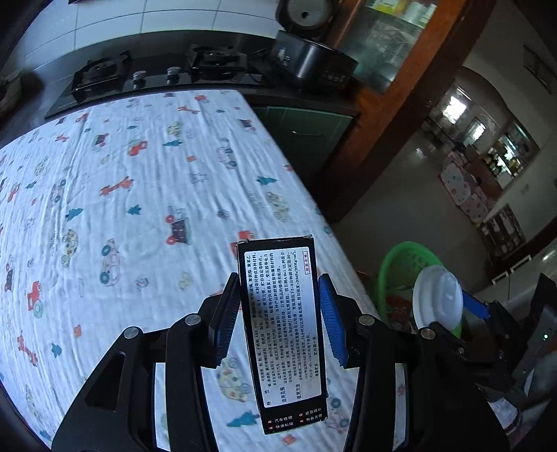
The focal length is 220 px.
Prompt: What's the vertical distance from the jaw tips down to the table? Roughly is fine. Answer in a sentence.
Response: The tool tip's height over the table is 9 cm.

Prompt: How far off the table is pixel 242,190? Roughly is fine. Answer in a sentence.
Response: Pixel 242,190 is 0 cm above the table.

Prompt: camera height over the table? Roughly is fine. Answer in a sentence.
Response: The camera is 21 cm above the table.

